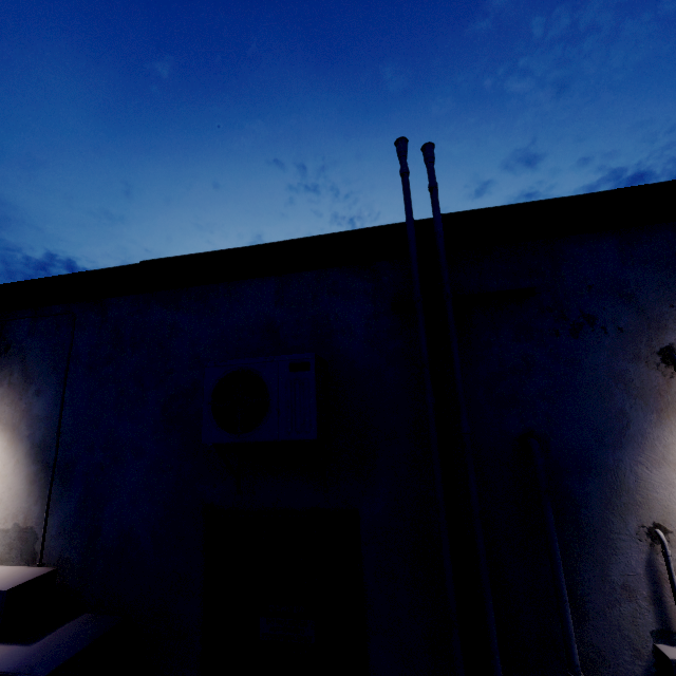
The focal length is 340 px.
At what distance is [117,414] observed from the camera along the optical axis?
9.32 ft

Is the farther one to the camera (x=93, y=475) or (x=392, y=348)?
(x=93, y=475)

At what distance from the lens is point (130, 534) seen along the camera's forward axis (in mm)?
2590

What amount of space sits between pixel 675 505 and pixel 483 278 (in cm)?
174

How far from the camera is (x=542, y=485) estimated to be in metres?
2.01

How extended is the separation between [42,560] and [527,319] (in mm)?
4143

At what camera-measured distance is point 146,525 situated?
2.58 meters

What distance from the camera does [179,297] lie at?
9.76 feet

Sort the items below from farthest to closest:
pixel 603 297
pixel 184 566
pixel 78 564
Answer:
pixel 78 564 > pixel 184 566 > pixel 603 297

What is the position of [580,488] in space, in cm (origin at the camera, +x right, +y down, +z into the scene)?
(148, 92, 207)

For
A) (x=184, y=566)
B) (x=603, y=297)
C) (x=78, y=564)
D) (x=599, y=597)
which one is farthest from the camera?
(x=78, y=564)

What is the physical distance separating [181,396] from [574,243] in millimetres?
3187

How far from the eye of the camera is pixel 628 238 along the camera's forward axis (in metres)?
2.33

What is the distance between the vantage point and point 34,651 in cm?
209

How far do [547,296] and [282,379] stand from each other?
191cm

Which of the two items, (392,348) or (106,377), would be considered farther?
(106,377)

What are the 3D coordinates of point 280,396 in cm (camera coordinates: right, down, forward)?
(-37, 37, 215)

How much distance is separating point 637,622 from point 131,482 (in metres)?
3.43

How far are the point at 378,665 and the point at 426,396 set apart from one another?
167cm

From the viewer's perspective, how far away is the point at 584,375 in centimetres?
220

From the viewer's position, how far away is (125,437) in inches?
109

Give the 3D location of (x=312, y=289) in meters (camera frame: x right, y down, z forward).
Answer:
(-0.21, -0.39, 2.73)

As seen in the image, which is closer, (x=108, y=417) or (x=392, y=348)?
(x=392, y=348)
